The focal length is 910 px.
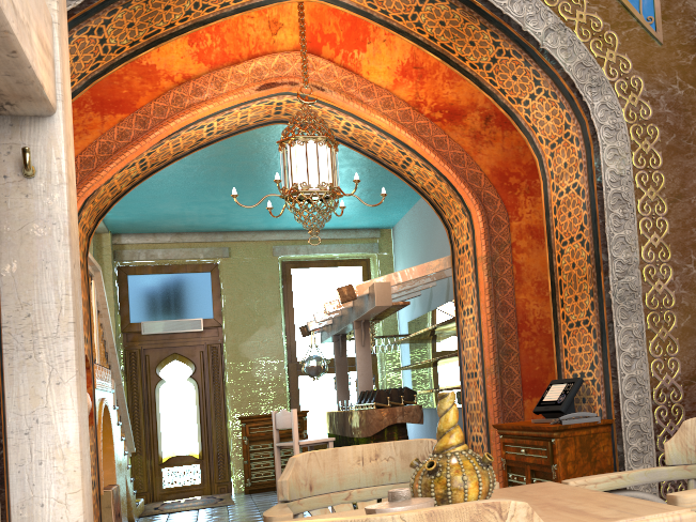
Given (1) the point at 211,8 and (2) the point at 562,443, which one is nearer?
(2) the point at 562,443

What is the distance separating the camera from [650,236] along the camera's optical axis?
6.32 m

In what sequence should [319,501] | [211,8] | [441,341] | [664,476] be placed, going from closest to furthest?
[664,476]
[319,501]
[211,8]
[441,341]

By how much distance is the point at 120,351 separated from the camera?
54.6 feet

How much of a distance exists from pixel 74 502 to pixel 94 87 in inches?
245

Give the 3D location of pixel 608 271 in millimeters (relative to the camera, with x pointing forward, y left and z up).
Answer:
(6233, -1770, -53)

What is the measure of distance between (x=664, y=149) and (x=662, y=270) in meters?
0.90

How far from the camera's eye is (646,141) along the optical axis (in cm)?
642

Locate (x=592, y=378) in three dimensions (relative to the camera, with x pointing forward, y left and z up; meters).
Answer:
(6.46, -1.73, -0.84)

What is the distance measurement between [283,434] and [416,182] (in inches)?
276

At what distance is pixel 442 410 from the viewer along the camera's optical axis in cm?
247

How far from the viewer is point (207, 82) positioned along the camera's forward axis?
30.5 feet

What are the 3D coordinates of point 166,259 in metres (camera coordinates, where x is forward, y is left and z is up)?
(16.82, 2.87, -0.01)

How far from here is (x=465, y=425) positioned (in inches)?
402

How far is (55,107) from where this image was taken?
3774mm

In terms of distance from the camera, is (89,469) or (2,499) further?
(2,499)

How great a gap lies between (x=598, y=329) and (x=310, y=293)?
11.1 m

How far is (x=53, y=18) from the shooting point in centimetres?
386

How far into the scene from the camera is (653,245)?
631 centimetres

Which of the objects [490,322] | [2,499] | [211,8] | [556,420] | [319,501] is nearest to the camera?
[319,501]

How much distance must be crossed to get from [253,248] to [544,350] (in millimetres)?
8509

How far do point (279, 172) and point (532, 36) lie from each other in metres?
6.90

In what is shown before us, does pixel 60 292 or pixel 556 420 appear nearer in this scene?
pixel 60 292
